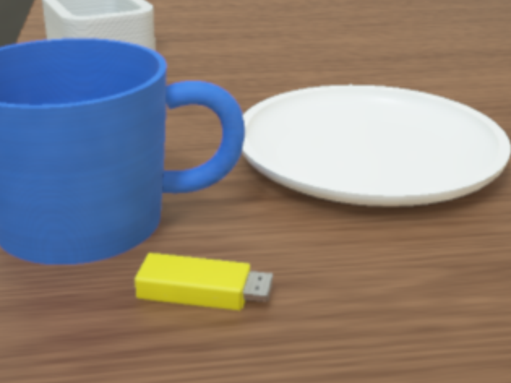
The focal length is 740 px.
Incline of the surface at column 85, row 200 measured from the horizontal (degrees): 85 degrees
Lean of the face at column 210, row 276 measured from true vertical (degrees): 89 degrees
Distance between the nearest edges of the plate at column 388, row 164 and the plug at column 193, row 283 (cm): 6.1 cm
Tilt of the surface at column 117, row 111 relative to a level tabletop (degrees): 88 degrees
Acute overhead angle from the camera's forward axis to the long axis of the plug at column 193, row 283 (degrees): 80 degrees
